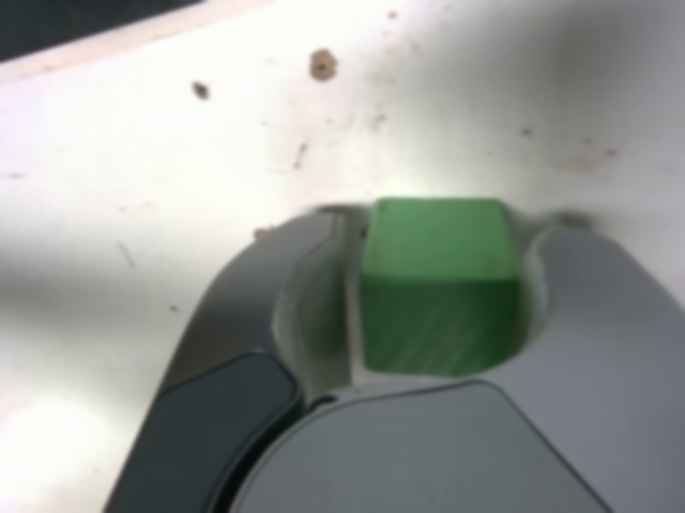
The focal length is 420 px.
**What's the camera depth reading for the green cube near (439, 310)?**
approx. 0.110 m

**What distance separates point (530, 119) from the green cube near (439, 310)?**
approx. 0.059 m

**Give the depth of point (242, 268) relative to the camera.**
approx. 0.094 m

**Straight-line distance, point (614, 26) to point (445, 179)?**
approx. 0.055 m

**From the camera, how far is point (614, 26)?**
approx. 0.100 m

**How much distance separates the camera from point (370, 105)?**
approx. 0.120 m

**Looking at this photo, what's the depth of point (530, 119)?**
approx. 0.116 m

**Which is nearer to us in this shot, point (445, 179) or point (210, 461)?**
point (210, 461)

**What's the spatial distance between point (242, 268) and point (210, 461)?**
approx. 0.044 m

